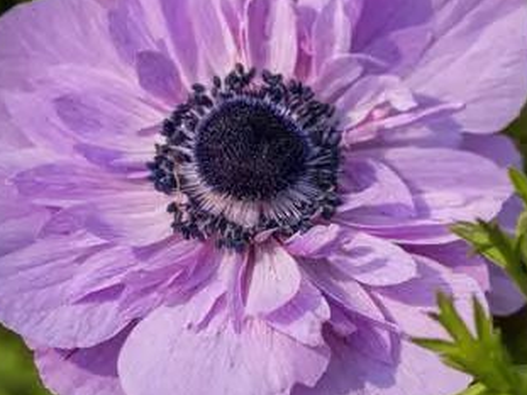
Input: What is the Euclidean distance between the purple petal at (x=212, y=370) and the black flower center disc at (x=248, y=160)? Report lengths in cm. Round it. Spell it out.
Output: three centimetres
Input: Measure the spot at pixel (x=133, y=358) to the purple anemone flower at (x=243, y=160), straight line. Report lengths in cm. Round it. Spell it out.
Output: three centimetres
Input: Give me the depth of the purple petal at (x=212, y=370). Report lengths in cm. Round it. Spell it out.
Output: twenty-six centimetres
